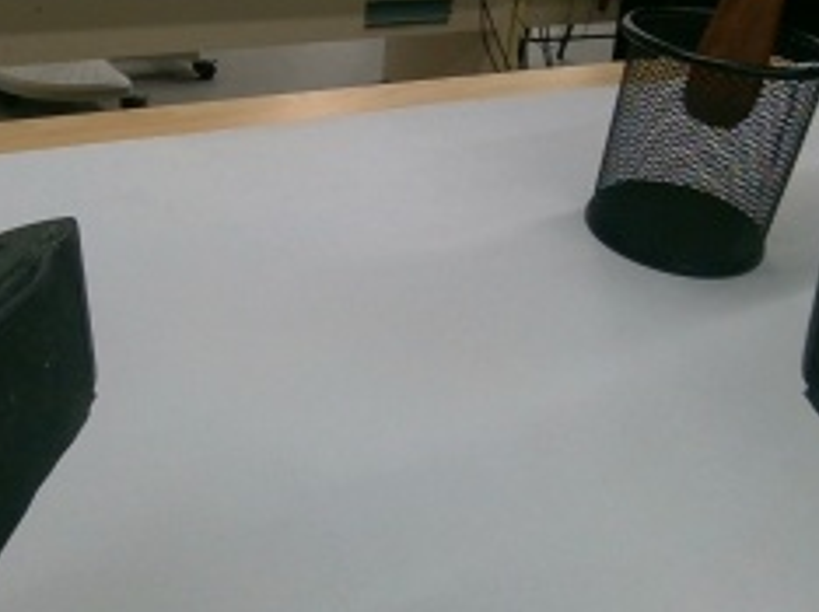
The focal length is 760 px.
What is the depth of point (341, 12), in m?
1.589
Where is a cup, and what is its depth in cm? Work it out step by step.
Pixel: (691, 180)
Endpoints: (614, 123), (791, 166)
Apparent size = sqrt((791 - 614)**2 + (166 - 123)**2) = 182 px
Real size ~ 7.3 cm
Depth = focal length * real size / apparent size = 760 * 7.3 / 182 = 30.5 cm
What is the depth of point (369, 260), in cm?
32.9
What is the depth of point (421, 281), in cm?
31.7
